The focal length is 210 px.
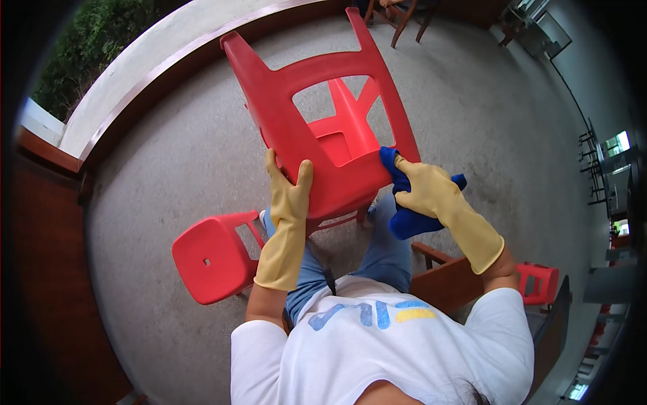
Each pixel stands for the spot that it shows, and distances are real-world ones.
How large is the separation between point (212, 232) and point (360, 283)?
51.9 centimetres

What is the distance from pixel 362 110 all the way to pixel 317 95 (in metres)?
0.800

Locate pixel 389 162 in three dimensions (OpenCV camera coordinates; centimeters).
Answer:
(10.8, -7.7, 36.1)

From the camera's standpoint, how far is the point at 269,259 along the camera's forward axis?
13.98 inches

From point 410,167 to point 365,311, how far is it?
24.3 centimetres

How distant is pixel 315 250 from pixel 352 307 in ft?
2.845

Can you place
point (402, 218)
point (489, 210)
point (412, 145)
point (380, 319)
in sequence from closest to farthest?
1. point (380, 319)
2. point (402, 218)
3. point (412, 145)
4. point (489, 210)

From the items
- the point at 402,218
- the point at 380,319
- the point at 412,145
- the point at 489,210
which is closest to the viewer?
the point at 380,319

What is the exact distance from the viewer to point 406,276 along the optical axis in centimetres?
59.7

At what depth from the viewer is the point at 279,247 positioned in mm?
359

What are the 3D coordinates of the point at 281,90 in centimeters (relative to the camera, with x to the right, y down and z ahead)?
(-8.9, -21.3, 33.6)

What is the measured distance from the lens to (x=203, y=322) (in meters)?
1.006

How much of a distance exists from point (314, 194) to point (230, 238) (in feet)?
1.447

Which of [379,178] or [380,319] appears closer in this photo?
[380,319]

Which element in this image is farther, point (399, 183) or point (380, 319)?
point (399, 183)

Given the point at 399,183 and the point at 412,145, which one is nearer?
the point at 399,183

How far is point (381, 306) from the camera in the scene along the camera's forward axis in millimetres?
272

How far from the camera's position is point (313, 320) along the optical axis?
280 mm

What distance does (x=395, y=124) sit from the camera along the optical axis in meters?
0.382

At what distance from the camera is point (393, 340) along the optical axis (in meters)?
0.198

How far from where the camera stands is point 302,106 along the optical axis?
1256mm

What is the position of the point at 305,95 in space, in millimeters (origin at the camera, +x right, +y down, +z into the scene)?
(-168, -749, 1281)

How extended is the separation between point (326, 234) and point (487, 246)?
93.1 cm
